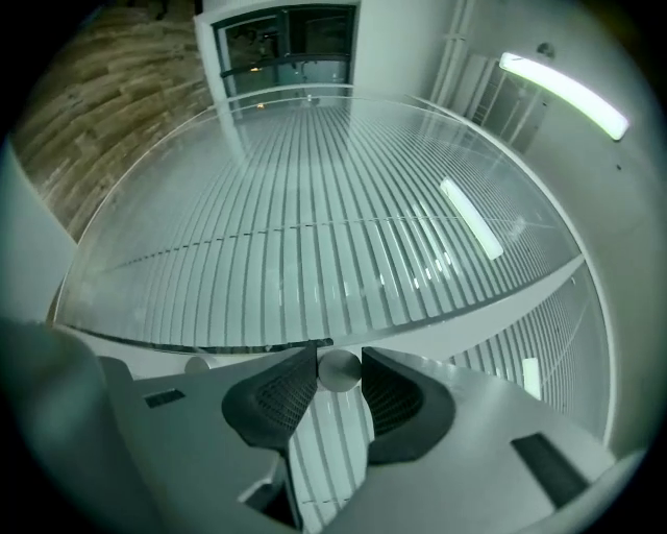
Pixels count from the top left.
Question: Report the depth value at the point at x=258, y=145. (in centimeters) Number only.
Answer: 35.5

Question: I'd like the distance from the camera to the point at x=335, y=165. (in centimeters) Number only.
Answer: 30.1

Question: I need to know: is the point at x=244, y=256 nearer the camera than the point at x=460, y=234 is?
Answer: yep

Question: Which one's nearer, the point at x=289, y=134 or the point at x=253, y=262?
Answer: point at x=253, y=262

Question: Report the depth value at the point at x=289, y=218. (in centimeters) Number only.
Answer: 22.9

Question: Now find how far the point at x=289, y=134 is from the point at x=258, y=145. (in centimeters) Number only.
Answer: 10.3

